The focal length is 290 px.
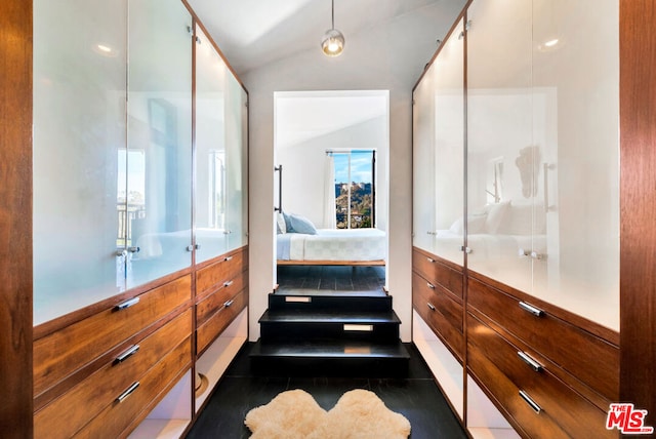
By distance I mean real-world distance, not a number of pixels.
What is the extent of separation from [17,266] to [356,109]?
16.8 feet

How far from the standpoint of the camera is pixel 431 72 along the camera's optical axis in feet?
7.32

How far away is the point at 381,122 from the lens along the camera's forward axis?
650 centimetres

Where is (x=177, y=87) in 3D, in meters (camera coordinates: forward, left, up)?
(1.53, 0.80, 0.70)

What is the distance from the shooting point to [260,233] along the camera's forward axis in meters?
2.85

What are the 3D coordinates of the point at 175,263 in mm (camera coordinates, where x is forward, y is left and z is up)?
(1512, 804, -230)

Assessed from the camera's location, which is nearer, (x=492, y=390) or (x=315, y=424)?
(x=492, y=390)

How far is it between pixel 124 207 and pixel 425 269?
2091 millimetres

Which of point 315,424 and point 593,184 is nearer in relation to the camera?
point 593,184

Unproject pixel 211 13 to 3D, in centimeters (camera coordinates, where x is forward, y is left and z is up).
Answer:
(203, 82, 146)

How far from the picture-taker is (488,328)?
4.61 feet

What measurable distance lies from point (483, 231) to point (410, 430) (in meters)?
1.28

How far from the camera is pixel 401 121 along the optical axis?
2775 mm

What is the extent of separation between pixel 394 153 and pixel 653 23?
220 centimetres

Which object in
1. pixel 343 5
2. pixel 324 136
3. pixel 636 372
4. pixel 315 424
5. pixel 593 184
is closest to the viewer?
pixel 636 372

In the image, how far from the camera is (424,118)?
2.38 m

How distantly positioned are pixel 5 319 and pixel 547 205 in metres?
1.57

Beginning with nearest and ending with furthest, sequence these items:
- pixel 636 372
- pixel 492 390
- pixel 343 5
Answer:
pixel 636 372 → pixel 492 390 → pixel 343 5

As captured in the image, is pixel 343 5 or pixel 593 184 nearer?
pixel 593 184

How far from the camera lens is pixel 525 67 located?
3.70ft

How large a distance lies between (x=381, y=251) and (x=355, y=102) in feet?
8.57

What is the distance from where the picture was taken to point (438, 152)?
2.08 meters

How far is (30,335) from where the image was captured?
27.8 inches
